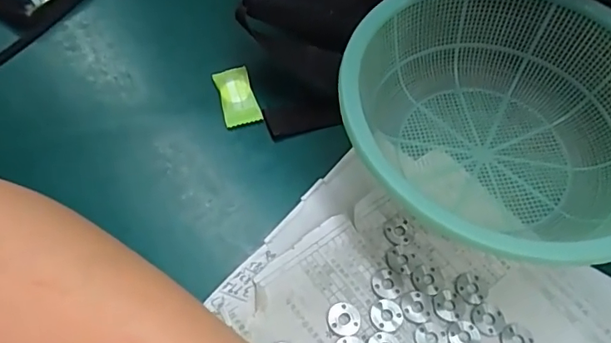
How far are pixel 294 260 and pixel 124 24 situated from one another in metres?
0.219

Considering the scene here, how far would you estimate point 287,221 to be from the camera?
30.0 cm

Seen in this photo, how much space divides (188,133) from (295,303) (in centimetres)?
13.3

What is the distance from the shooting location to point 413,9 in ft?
1.072

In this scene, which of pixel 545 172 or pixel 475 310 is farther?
pixel 545 172

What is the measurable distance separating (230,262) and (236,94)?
0.116 metres

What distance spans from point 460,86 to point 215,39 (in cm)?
17.2

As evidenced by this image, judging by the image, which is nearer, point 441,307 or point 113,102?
point 441,307

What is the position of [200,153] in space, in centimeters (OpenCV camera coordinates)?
(-6.6, -1.1, 33.3)

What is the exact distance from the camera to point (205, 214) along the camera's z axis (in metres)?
0.309

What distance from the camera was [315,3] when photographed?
33.5 cm

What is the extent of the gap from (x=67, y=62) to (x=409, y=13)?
23.6cm

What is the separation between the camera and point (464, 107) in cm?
35.5

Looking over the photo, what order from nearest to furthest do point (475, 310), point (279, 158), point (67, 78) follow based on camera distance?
point (475, 310) < point (279, 158) < point (67, 78)

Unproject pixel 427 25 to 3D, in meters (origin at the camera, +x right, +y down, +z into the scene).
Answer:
(0.078, -0.093, 0.339)

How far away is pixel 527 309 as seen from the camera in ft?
0.921

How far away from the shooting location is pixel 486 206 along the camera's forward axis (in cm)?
31.4

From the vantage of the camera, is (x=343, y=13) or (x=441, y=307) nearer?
(x=441, y=307)

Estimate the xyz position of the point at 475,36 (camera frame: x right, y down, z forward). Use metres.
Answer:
(0.113, -0.090, 0.353)

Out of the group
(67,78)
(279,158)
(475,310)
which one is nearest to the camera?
(475,310)

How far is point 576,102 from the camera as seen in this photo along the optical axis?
1.124ft

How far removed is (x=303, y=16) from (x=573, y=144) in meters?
0.190

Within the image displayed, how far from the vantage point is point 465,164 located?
328 millimetres
